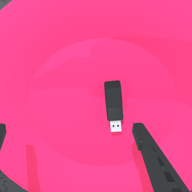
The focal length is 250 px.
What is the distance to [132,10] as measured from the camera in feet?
0.515

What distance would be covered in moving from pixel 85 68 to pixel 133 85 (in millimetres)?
38

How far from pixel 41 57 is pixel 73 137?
75 mm

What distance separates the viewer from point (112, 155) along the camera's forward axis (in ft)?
0.729

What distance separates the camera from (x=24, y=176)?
22.0cm

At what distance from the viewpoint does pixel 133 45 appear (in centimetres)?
17.6

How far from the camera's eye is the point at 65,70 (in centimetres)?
18.5

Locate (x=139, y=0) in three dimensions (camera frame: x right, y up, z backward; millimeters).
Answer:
(26, 56, -152)

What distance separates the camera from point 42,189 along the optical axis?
22.7cm

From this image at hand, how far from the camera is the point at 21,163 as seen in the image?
21.6 cm

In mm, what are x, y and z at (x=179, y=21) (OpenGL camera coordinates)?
(50, 45, -158)

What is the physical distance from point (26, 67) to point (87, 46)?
47 millimetres

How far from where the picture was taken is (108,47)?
0.176m

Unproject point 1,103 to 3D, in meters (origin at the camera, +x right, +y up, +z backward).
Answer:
(-0.074, -0.006, -0.190)

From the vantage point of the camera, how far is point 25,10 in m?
0.152
